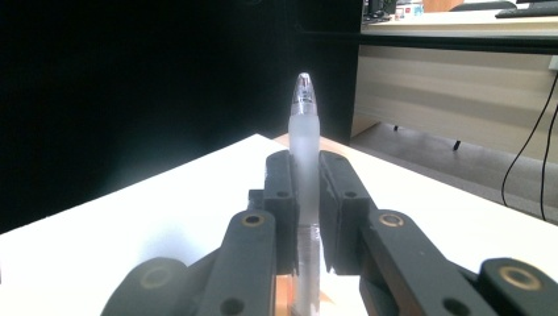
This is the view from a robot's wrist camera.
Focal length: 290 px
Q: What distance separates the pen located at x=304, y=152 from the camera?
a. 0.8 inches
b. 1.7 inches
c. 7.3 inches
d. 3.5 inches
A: d
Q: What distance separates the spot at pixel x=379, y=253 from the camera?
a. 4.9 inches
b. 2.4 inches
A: b
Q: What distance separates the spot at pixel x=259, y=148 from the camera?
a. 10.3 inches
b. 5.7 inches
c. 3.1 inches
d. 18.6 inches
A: d
